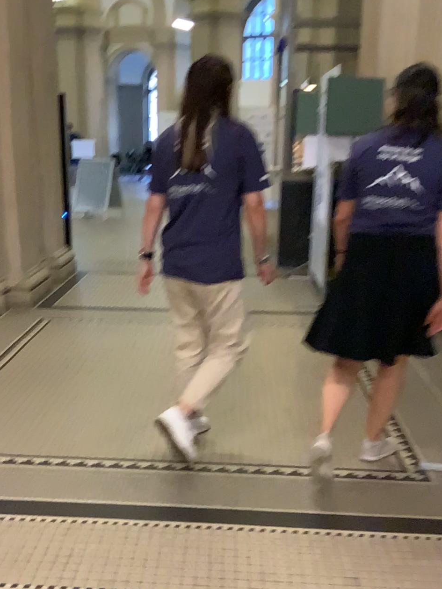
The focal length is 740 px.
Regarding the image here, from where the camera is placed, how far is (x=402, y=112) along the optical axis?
2.88 meters

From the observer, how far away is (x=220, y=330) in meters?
3.30

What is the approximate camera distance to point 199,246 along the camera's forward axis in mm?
3117

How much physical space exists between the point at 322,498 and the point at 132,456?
0.86 metres

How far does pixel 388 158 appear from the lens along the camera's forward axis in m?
2.90

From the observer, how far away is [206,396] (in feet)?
13.0

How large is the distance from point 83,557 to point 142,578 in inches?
9.6

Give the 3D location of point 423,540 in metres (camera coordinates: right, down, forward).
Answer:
(0.72, 0.87, 2.63)

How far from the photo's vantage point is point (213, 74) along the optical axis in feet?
10.2

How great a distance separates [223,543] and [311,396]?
1.55 metres

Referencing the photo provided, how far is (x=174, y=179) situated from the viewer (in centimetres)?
315

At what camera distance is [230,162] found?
302 centimetres

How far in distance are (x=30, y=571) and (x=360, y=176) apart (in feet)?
6.29

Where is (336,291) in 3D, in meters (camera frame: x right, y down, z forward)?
(0.46, -0.01, 3.05)

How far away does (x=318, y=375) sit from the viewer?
14.3 ft

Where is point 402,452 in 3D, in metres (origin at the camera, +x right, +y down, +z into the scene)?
(0.81, 0.71, 3.32)
